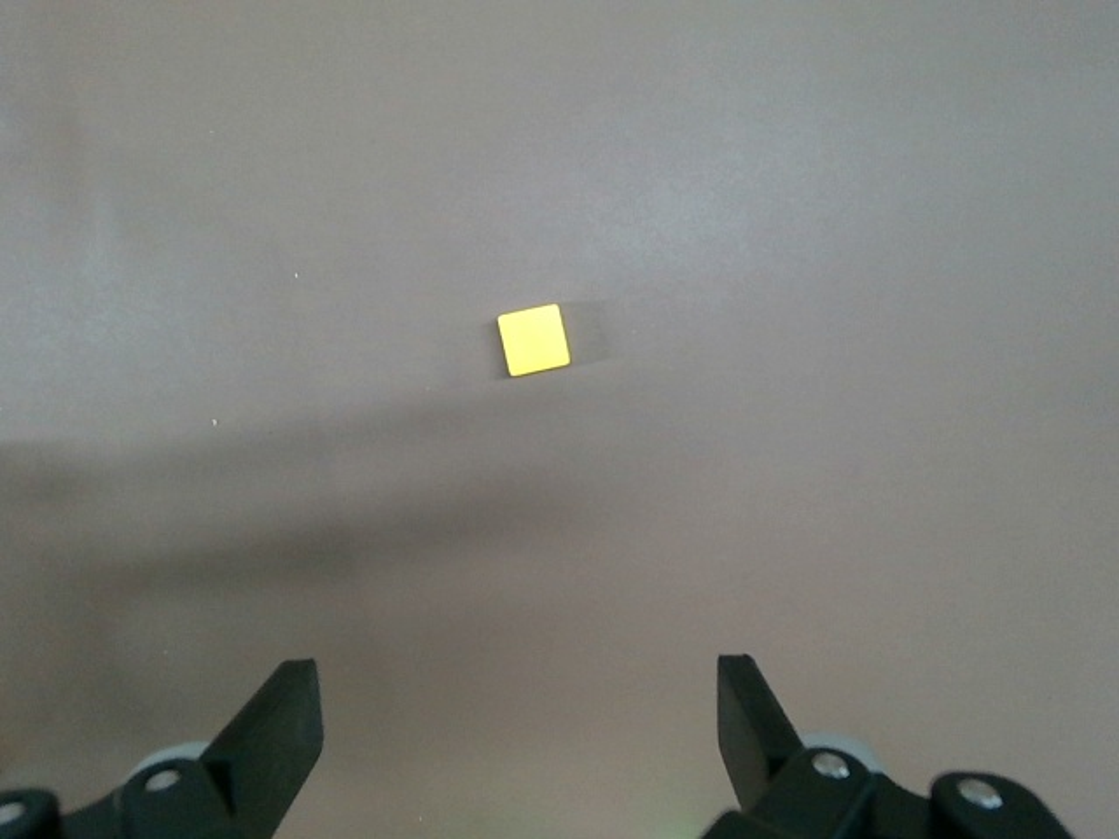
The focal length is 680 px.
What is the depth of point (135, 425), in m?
0.615
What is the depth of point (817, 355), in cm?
59.0
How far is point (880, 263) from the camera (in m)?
0.575
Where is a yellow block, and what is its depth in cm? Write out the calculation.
Position in the image: (534, 339)
Endpoints: (527, 310), (541, 372)
Size in pixels = √((541 - 527)² + (372 - 310)²) = 64 px
Physical size ≈ 5.1 cm
Depth = focal length × physical size / size in pixels = 680 × 5.1 / 64 = 54.2 cm
